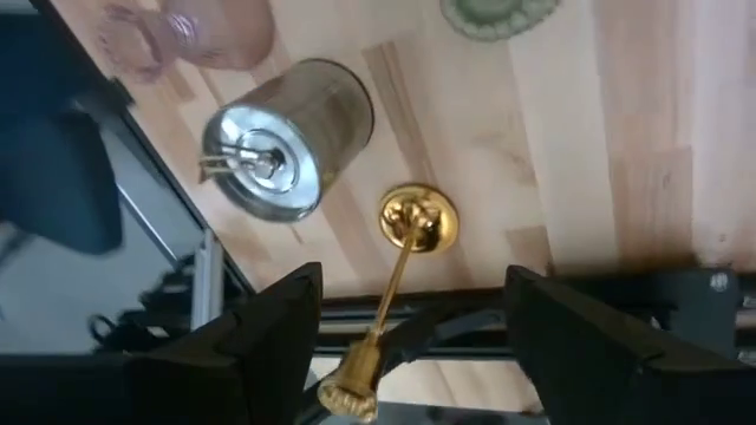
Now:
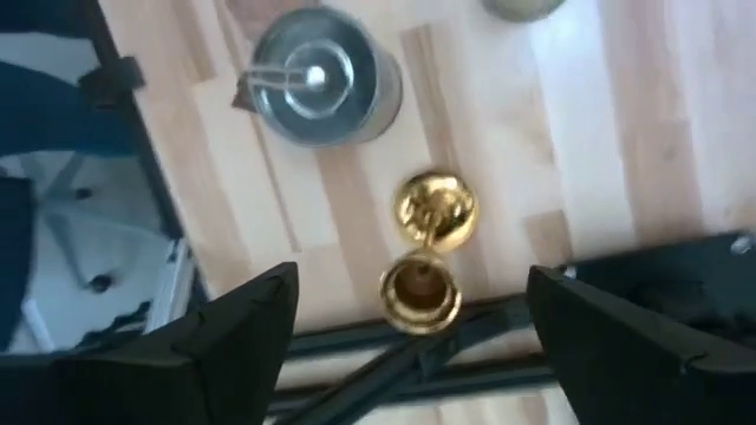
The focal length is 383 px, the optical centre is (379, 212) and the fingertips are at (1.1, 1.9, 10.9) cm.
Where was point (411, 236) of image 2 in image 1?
[395, 242]
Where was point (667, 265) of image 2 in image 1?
[646, 289]
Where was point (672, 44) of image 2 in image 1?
[685, 60]
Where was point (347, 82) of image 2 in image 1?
[296, 162]
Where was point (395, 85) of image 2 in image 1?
[365, 110]
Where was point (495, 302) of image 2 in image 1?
[476, 296]
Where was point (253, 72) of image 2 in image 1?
[207, 161]
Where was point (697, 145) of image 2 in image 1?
[698, 170]
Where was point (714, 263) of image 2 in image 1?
[690, 294]
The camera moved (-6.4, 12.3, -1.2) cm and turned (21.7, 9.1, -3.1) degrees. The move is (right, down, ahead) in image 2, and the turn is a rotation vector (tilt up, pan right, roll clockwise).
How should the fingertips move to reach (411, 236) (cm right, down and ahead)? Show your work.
Same point in image 1: (395, 242)
Lens distortion: small
Without the rotation = (395, 242) rotated by (-21.7, -9.1, 3.1) degrees = (325, 401)
Shift in y = 401 - 236 = 165 px
Pixels from centre = 401 - 212 = 189 px
Depth = (focal length × move down - pixels from centre × move ahead) / shift = (383 × 12.3 - 189 × (-1.2)) / 165 = (4710.9 - (-226.8)) / 165 = 4937.7 / 165 = 29.9 cm
Right of the camera = (x - centre x) × depth / focal length = (411 - 379) × 29.9 / 383 = 2.5 cm
Down from the camera = (y - centre y) × depth / focal length = (236 - 212) × 29.9 / 383 = 1.9 cm
From the fingertips = (right, down, depth) - fingertips = (2.5, 1.9, 29.9) - (1.1, 1.9, 10.9) = (1.4, 0.0, 19.0) cm
Between the fingers? no
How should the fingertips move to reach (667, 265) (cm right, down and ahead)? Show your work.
Same point in image 1: (646, 289)
Lens distortion: small
Without the rotation = (646, 289) rotated by (-21.7, -9.1, 3.1) degrees = (590, 459)
Shift in y = 459 - 265 = 194 px
Pixels from centre = 459 - 212 = 247 px
Depth = (focal length × move down - pixels from centre × move ahead) / shift = (383 × 12.3 - 247 × (-1.2)) / 194 = (4710.9 - (-296.4)) / 194 = 5007.3 / 194 = 25.8 cm
Right of the camera ≈ 19.7 cm
Down from the camera ≈ 3.6 cm
From the fingertips = (right, down, depth) - fingertips = (19.7, 3.6, 25.8) - (1.1, 1.9, 10.9) = (18.6, 1.7, 14.9) cm
Between the fingers? no
